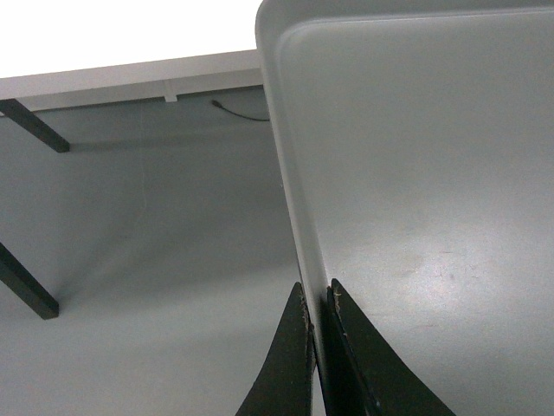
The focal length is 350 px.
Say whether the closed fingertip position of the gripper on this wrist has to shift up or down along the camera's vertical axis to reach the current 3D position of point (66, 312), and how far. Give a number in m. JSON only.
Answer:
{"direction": "down", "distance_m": 0.233}

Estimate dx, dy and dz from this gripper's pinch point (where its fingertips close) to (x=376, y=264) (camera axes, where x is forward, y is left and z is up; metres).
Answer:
(0.007, -0.020, 0.007)

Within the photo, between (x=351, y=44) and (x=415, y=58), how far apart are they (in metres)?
0.029

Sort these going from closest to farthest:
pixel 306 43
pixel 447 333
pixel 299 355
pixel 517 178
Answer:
pixel 299 355
pixel 447 333
pixel 517 178
pixel 306 43

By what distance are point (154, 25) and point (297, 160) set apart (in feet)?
0.868

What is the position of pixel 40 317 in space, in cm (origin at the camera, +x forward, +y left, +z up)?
(89.2, 62.2, -26.7)

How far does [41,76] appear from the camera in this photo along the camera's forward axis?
27.4cm

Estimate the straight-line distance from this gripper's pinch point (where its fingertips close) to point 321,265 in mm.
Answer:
10

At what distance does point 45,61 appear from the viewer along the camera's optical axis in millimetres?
281

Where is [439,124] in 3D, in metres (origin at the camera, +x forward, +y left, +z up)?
(0.136, -0.061, 0.035)

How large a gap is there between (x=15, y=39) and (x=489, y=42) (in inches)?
13.92

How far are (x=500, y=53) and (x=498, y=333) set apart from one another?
12.8cm

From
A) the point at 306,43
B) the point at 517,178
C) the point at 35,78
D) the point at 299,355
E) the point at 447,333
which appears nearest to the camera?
the point at 299,355

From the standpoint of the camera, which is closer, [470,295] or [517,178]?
[470,295]

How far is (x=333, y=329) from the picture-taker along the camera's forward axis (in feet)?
0.272

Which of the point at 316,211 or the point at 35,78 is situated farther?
the point at 35,78

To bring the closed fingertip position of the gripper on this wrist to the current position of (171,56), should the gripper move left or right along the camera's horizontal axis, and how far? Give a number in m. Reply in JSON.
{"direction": "left", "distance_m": 0.100}

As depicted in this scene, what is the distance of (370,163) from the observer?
0.412ft

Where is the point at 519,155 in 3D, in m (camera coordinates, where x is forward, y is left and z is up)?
(0.130, -0.089, 0.022)

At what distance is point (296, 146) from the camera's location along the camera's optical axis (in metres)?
0.129

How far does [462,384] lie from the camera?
3.79 inches

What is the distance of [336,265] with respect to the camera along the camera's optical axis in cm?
10.7

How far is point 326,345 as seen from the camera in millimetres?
86

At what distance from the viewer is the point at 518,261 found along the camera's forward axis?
4.34 inches

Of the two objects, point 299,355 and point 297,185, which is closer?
point 299,355

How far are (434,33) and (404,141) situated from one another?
0.225 feet

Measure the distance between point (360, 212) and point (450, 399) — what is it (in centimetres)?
5.9
